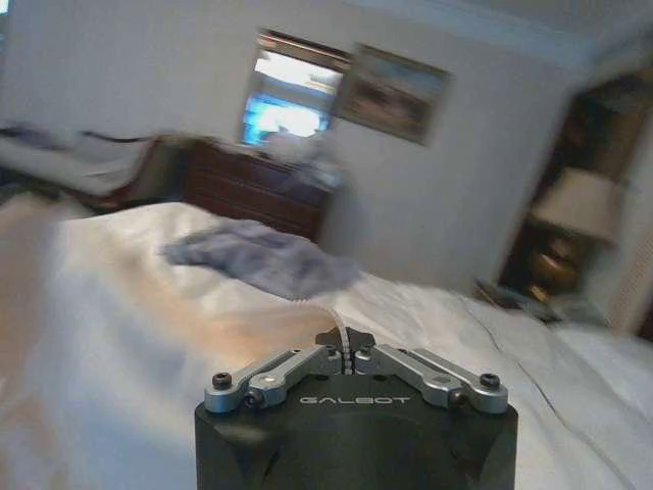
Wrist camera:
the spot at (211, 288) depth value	3 feet
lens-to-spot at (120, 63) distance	11 feet
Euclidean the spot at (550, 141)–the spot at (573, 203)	5 feet
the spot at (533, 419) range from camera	2 feet
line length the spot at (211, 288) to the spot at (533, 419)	2 feet
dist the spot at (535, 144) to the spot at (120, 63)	12 feet
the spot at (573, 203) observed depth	7 feet
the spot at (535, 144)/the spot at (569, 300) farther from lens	the spot at (535, 144)
